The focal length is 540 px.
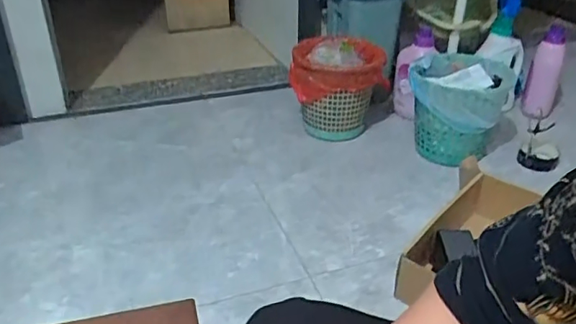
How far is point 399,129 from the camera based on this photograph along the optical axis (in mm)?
1530

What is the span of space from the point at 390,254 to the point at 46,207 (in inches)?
30.78

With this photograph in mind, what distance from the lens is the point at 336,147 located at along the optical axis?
1.486 meters

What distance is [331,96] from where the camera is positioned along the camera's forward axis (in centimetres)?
138.2

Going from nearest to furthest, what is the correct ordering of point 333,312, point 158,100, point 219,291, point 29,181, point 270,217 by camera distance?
point 333,312
point 219,291
point 270,217
point 29,181
point 158,100

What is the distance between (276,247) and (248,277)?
94 millimetres

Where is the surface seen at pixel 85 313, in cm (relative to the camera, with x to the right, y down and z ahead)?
(-37.7, 28.2, 101.2)

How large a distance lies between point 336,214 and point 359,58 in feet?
1.304

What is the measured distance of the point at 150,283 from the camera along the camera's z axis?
1059 mm

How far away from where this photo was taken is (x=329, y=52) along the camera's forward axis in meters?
1.371

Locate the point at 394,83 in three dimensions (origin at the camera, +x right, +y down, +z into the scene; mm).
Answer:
(300, -221, 1539)

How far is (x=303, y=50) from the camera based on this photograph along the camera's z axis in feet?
4.651

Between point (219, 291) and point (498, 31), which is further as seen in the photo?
point (498, 31)

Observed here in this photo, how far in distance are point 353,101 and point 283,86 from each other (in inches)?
17.92

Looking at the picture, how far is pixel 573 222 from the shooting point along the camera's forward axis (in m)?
0.291

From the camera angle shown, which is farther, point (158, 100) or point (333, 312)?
point (158, 100)

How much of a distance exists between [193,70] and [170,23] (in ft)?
1.673

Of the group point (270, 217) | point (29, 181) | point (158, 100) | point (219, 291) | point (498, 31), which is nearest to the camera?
point (219, 291)

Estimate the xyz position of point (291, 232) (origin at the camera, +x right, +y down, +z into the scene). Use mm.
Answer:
(7, 153, 1173)

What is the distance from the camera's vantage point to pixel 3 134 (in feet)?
4.894

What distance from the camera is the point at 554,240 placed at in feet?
0.985

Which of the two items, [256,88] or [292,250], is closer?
[292,250]

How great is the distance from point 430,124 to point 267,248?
520 millimetres
